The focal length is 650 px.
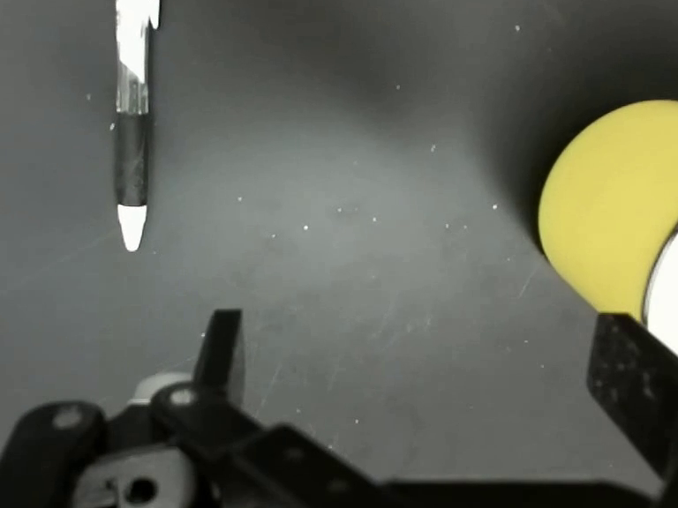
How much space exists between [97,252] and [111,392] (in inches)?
2.67

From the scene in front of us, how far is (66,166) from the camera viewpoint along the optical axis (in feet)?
0.785

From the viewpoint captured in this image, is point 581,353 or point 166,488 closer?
point 166,488

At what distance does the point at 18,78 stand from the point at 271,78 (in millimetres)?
90

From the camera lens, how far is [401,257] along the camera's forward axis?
283mm

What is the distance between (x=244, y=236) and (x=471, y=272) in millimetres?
103

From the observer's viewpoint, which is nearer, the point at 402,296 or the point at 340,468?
the point at 340,468

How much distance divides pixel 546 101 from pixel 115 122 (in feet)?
0.559

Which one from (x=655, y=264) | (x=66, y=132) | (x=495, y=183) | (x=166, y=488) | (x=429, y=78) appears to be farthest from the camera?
(x=495, y=183)

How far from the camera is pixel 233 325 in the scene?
5.69 inches

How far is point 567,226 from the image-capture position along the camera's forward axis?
0.849 ft

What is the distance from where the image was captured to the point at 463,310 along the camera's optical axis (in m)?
0.300

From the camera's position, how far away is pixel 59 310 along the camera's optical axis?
26.1 centimetres

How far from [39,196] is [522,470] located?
27.3 cm

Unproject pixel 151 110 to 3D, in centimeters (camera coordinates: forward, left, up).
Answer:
(23.8, 7.0, 5.3)

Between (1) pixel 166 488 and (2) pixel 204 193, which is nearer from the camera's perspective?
(1) pixel 166 488

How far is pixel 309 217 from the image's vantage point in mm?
267

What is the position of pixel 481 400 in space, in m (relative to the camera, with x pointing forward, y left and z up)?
(0.324, -0.070, -0.073)

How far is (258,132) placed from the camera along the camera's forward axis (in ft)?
0.817

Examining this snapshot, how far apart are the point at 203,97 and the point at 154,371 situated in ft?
0.402

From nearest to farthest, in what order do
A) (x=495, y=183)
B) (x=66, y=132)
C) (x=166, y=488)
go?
(x=166, y=488)
(x=66, y=132)
(x=495, y=183)

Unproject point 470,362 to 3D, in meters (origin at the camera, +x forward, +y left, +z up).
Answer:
(0.313, -0.062, -0.052)

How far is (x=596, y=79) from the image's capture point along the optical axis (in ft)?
0.881
